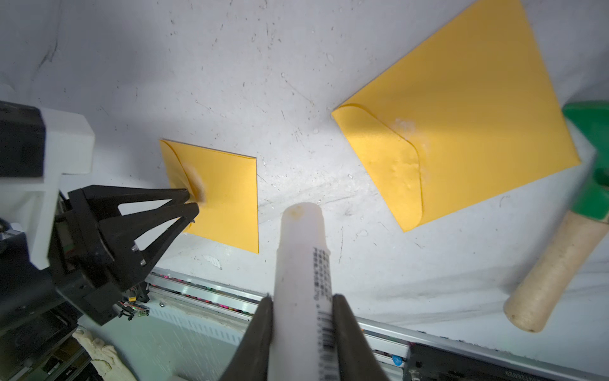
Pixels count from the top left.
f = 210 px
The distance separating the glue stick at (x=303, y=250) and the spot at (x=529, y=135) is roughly 6.1 inches.
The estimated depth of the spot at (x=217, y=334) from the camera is 14.2 inches.
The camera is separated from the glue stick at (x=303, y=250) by 3.5 inches.
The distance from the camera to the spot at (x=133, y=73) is 7.8 inches.
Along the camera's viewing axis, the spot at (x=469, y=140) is 5.5 inches out.
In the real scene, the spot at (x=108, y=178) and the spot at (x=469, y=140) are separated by 15.2 inches, point to point.
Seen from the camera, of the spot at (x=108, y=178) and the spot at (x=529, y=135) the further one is the spot at (x=108, y=178).
